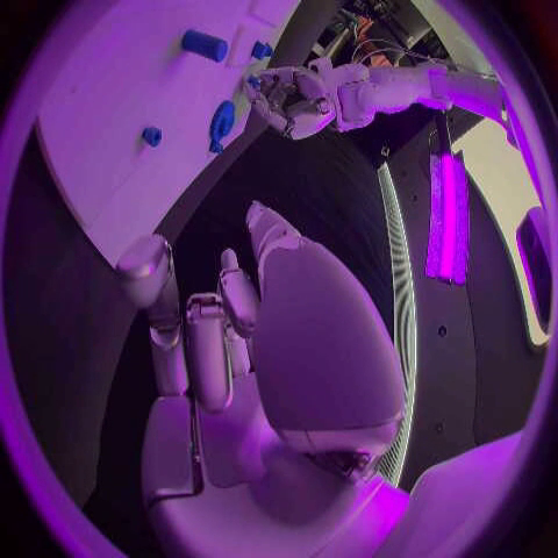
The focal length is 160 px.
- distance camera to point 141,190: 12.6 centimeters
